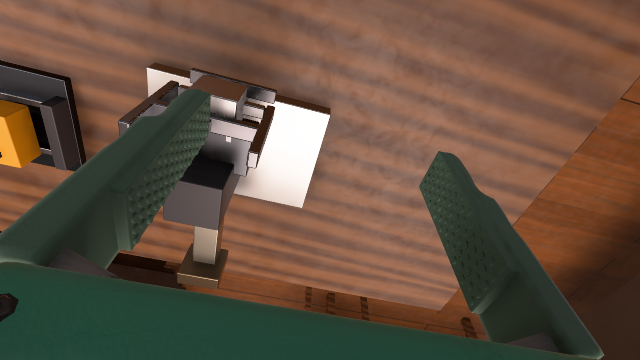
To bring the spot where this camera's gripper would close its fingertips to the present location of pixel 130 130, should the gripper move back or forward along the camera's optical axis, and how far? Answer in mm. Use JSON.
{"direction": "back", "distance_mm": 50}

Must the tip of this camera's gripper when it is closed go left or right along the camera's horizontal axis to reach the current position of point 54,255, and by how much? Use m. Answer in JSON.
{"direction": "left", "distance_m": 0.053}

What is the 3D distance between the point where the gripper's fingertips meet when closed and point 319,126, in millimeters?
364

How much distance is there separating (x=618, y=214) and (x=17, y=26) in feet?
8.043

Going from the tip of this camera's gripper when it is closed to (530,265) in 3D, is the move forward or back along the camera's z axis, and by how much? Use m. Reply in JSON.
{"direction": "back", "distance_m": 0.053}

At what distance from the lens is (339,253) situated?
0.714 meters

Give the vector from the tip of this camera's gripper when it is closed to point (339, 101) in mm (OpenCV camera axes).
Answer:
(30, -111, 362)

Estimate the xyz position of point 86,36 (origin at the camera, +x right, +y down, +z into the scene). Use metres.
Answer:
(-0.342, -0.210, 0.458)

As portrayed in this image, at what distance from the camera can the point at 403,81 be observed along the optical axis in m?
0.487

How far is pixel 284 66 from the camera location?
477 mm

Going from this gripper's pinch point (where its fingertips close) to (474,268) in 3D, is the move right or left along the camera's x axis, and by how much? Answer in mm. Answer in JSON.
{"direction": "right", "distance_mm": 50}

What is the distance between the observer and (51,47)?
1.534ft

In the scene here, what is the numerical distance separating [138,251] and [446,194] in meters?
0.774

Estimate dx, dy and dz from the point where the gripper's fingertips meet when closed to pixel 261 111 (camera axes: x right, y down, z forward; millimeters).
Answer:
(-69, -62, 214)

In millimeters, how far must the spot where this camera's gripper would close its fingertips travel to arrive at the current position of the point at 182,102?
62

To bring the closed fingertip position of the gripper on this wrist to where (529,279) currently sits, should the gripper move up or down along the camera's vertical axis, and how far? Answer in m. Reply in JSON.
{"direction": "down", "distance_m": 0.044}

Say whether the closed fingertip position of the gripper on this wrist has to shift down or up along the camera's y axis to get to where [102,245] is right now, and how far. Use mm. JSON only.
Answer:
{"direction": "down", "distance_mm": 33}

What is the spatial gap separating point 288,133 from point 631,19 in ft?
1.674

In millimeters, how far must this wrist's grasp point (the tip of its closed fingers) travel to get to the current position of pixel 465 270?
78

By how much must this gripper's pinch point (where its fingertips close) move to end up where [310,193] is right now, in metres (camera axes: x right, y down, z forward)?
(-0.021, 0.043, 0.471)
